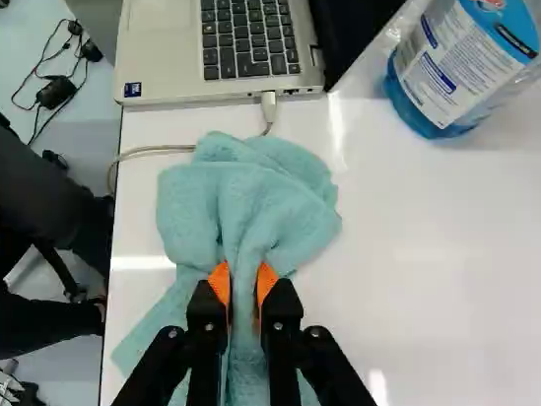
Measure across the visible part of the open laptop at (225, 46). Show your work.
Actual size ≈ 25.7 cm
Endpoints: (117, 46), (365, 46)
Apparent size = 365 - 117 = 248 px
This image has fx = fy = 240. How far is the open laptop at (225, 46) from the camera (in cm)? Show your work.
Depth = focal length × actual size / apparent size = 240 × 25.7 / 248 = 24.9 cm
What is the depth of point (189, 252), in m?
0.181
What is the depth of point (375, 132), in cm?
24.5
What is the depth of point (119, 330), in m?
0.202
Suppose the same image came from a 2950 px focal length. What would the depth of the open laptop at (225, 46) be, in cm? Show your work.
Depth = focal length × actual size / apparent size = 2950 × 25.7 / 248 = 305.7 cm
